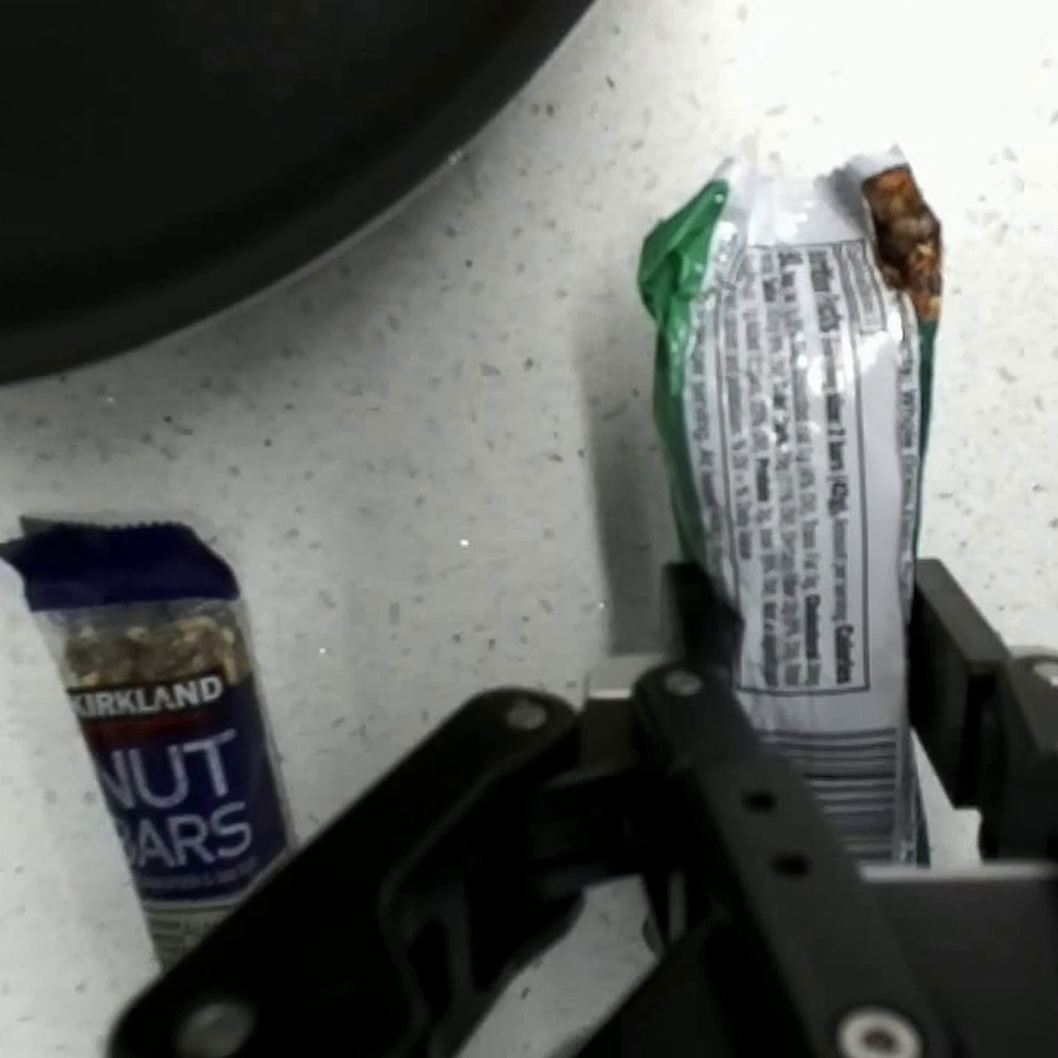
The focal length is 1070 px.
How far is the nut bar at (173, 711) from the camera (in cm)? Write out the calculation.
Physical span ≈ 3.3 cm
Opposite edges: (87, 747), (256, 678)
Span in the image = √((256 - 87)² + (747 - 678)²) = 183 px
Depth = focal length · physical span / span in the image = 1070 · 3.3 / 183 = 19.3 cm
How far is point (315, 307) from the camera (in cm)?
20.2
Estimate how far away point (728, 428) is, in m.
0.15
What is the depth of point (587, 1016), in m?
0.24
